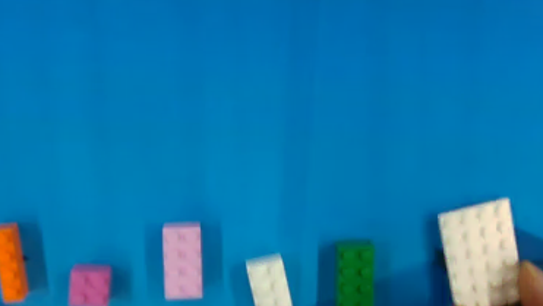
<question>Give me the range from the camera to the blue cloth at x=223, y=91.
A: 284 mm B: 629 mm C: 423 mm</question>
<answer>A: 284 mm</answer>
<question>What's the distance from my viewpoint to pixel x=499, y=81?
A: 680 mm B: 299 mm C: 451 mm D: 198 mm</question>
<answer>B: 299 mm</answer>
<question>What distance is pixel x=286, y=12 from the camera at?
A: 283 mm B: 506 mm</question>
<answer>A: 283 mm</answer>
